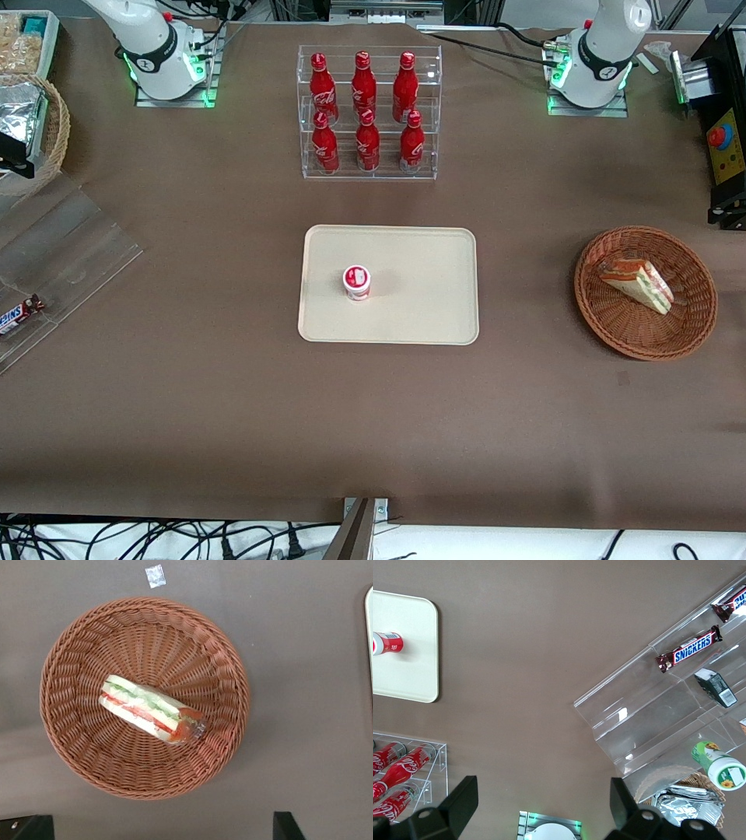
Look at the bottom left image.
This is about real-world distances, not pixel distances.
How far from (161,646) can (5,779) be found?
1.116 ft

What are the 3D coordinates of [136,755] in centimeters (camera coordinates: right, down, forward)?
(-7.8, 8.6, 59.0)

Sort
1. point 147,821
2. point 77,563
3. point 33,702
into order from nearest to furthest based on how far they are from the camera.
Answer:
point 77,563, point 33,702, point 147,821

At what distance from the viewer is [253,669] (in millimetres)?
572

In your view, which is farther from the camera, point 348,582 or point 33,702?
point 33,702

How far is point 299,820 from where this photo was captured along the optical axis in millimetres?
624

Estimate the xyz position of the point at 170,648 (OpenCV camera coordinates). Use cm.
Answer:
(-2.4, -7.7, 55.4)

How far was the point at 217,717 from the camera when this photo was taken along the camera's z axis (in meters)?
0.570

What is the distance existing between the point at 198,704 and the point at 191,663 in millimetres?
65

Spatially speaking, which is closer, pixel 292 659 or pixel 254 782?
pixel 292 659

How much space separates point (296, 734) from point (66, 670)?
367 millimetres

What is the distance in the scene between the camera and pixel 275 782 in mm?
610

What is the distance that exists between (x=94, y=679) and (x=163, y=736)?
16.7 centimetres

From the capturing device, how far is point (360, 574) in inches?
21.25

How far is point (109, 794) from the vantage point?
618 millimetres

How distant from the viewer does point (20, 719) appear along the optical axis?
0.593 metres

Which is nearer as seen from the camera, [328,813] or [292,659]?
[292,659]

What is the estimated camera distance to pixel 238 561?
1.767 ft

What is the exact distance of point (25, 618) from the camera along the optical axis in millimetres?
560

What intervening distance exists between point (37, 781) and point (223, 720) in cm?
32.1

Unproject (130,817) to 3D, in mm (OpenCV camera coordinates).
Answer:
(-94, 194, 626)

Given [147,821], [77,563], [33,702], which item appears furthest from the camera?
[147,821]

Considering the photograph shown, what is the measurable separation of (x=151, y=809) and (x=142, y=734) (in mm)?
133
